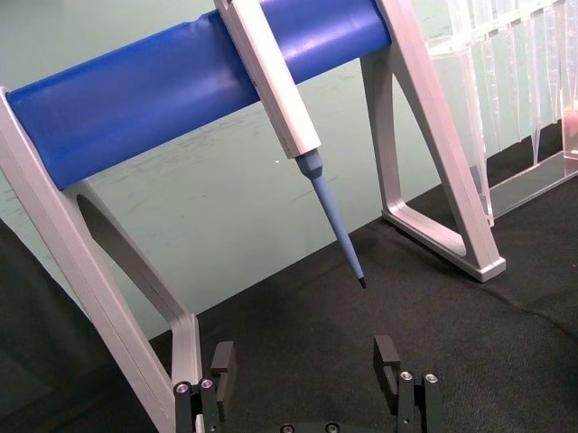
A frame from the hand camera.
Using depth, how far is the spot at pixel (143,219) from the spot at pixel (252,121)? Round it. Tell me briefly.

Looks like 27 cm.

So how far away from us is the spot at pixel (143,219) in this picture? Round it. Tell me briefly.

About 64 cm.

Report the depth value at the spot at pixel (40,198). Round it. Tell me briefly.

That's 22 cm.

